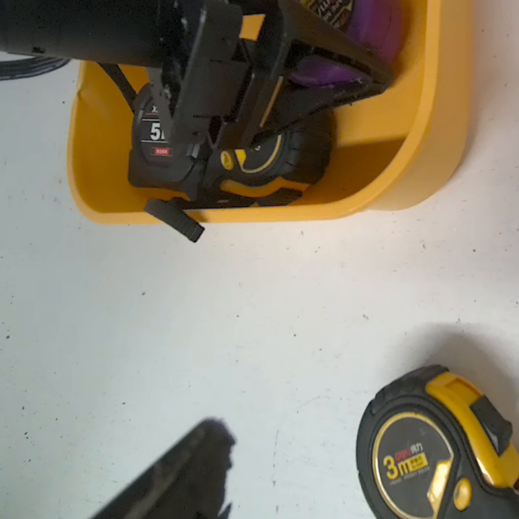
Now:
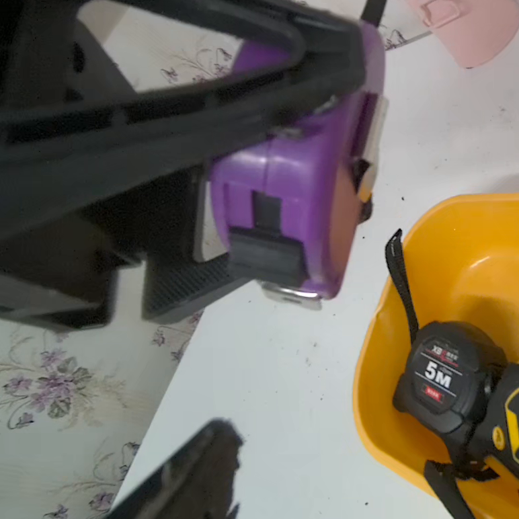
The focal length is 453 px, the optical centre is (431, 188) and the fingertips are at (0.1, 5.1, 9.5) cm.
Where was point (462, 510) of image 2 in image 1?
[181, 219]
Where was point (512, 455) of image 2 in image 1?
[240, 168]
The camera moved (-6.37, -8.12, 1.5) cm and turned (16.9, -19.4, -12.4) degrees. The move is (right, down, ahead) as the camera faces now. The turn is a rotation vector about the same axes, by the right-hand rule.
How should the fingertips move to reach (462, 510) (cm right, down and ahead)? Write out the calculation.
Match in image 1: (181, 219)
Lens distortion: small, but non-square pixels can throw off triangulation
Depth ≈ 20.9 cm
Right of the camera ≈ 1.4 cm
Down from the camera ≈ 13.9 cm
Offset = (right, down, depth) − fingertips = (1.4, 13.9, 20.9) − (0.1, 5.1, 9.5) = (1.3, 8.8, 11.4) cm
Between the fingers? no
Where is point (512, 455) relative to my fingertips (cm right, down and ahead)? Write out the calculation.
Match in image 1: (240, 168)
Lens distortion: small, but non-square pixels can throw off triangulation
Depth ≈ 24.1 cm
Right of the camera ≈ 4.3 cm
Down from the camera ≈ 13.3 cm
Offset = (right, down, depth) − fingertips = (4.3, 13.3, 24.1) − (0.1, 5.1, 9.5) = (4.2, 8.2, 14.6) cm
Between the fingers? no
